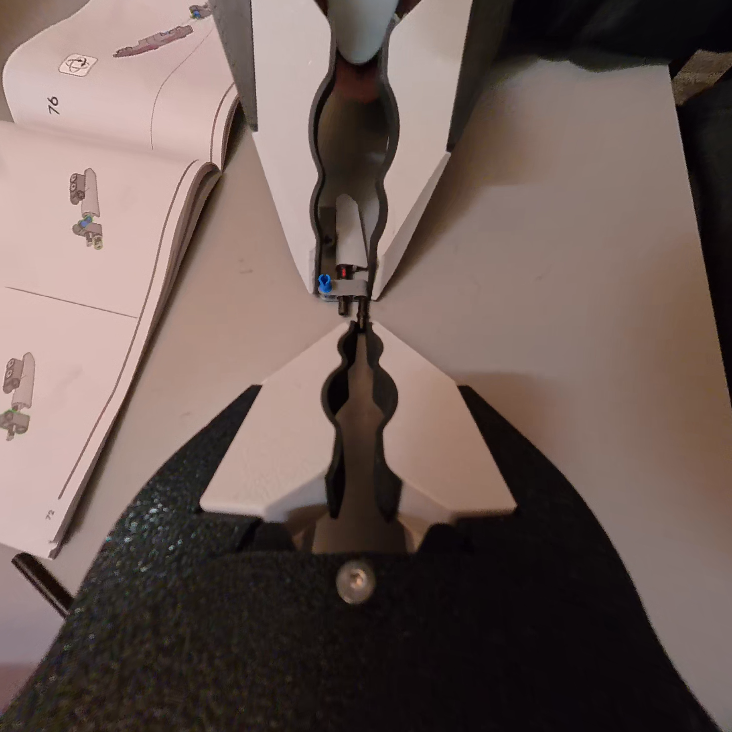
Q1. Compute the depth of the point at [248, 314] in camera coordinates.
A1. 0.16 metres

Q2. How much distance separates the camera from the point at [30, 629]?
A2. 0.13 metres

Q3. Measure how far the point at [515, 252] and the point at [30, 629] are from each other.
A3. 0.27 metres

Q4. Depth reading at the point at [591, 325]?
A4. 0.15 metres

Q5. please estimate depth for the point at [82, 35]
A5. 0.18 metres

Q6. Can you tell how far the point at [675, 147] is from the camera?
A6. 0.18 metres

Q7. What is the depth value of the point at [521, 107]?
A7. 0.18 metres

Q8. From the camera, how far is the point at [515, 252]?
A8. 0.16 metres

